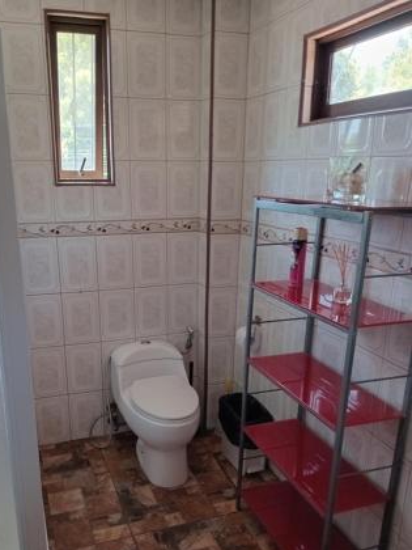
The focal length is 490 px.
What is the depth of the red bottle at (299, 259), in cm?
183.2
